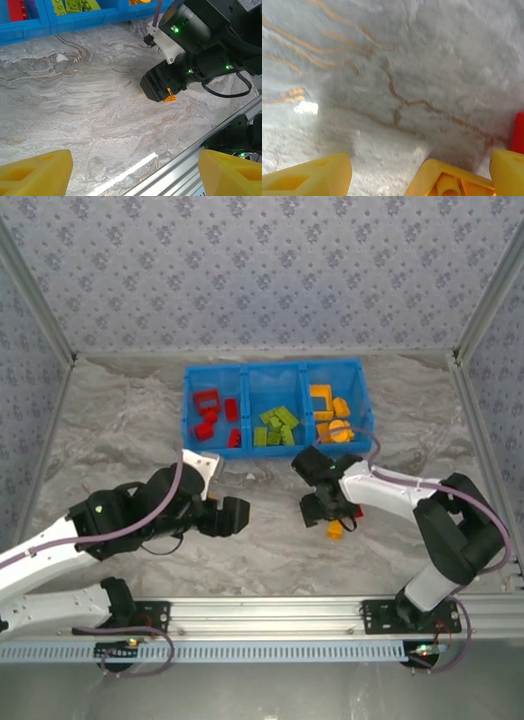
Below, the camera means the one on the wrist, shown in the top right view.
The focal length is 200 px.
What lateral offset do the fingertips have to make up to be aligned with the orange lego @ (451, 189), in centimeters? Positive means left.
-1.4
